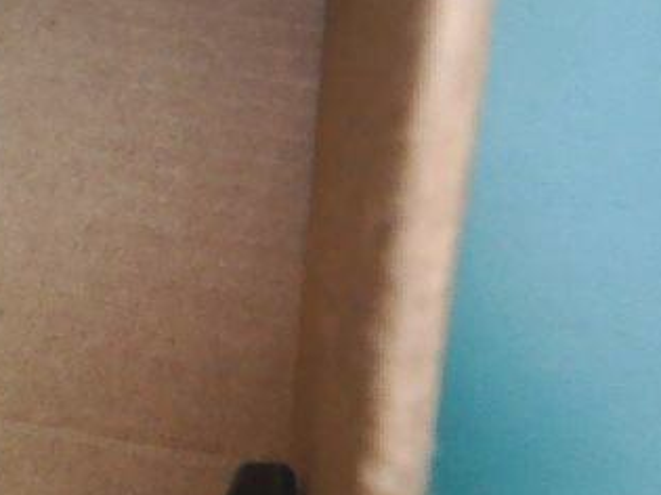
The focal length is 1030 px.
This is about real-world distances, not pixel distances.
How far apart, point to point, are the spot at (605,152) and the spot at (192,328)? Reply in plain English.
Just about 8.4 cm.
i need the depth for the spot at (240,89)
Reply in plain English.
Its depth is about 17.0 cm.
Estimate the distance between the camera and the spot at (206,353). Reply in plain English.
17.2 cm or so.
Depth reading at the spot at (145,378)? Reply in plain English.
It's roughly 17.3 cm from the lens.
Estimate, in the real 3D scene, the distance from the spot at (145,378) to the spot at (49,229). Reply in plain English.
Roughly 3.0 cm.
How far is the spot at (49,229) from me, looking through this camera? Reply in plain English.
I'd say 17.1 cm.
